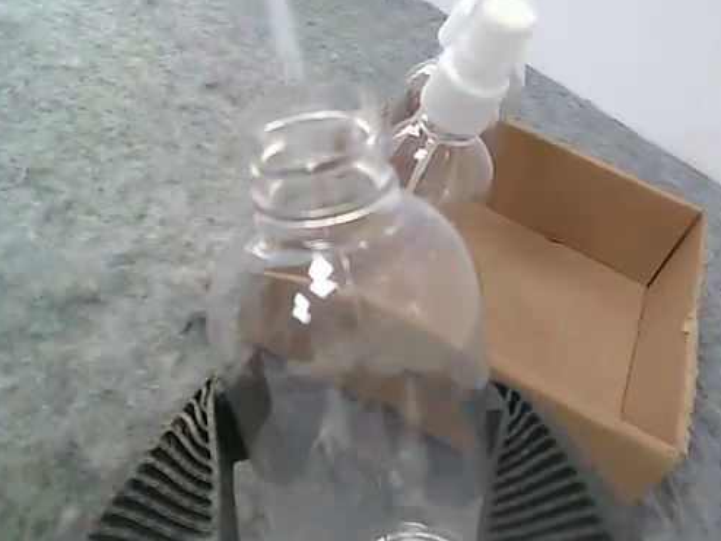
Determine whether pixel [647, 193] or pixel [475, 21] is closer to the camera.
Pixel [475, 21].
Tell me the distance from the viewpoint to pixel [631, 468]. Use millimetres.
207 millimetres.
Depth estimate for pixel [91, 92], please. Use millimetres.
354 millimetres.
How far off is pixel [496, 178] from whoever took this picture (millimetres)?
347 millimetres.
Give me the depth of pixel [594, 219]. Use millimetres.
332 millimetres.
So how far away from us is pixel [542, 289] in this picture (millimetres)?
322 millimetres.
